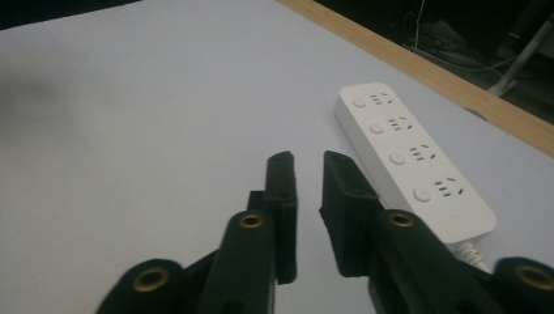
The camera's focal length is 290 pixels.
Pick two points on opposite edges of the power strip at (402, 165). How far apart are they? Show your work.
Real size: about 20.1 cm
Edges: (341, 90), (472, 250)
Apparent size = sqrt((472 - 341)^2 + (250 - 90)^2) = 207 px
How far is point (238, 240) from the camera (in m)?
0.065
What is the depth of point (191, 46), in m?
0.438
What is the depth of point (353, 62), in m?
0.429
